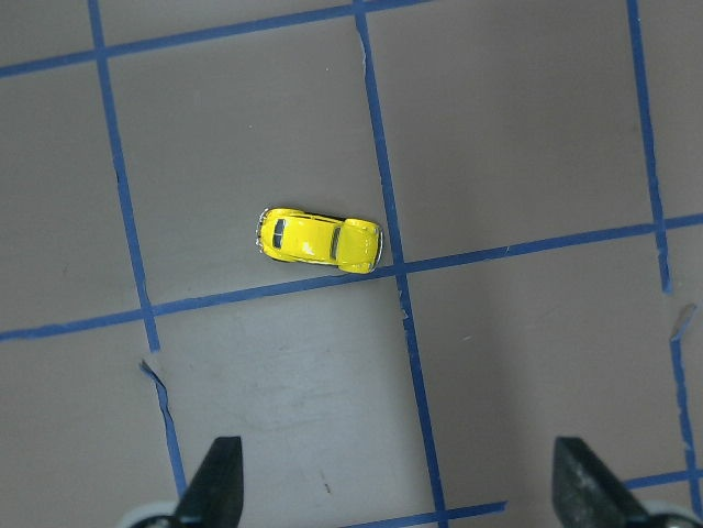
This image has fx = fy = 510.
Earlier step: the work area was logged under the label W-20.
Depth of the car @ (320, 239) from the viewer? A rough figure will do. 44 cm
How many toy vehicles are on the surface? There is one toy vehicle.
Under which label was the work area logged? W-20
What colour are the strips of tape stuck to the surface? Blue
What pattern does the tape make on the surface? A grid of squares
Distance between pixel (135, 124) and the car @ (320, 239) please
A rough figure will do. 20 cm
